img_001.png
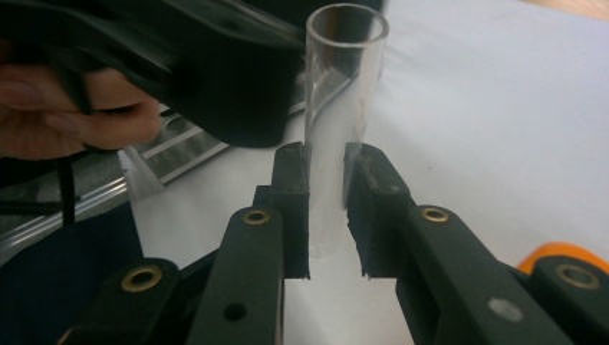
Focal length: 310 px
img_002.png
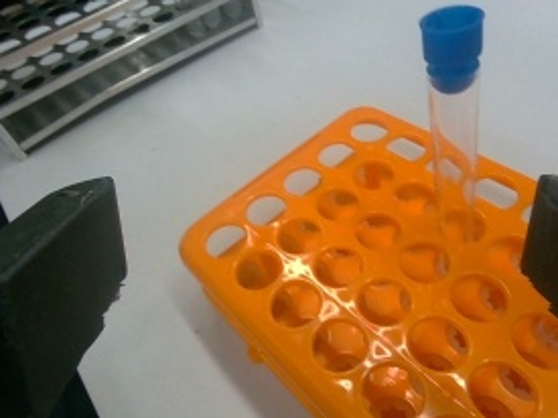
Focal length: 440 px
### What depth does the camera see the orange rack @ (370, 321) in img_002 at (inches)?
~5.9 inches

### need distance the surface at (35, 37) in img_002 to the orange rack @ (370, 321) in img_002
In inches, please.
~12.8 inches

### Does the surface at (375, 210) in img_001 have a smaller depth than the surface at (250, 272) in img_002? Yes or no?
Yes

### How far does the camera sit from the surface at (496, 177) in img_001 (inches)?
~8.7 inches

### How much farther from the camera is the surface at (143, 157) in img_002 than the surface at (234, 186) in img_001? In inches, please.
2.4 inches

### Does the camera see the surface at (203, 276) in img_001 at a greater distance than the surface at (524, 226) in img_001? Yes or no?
No

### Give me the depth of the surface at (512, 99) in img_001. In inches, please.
~10.7 inches

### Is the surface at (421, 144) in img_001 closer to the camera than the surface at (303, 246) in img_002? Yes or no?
No

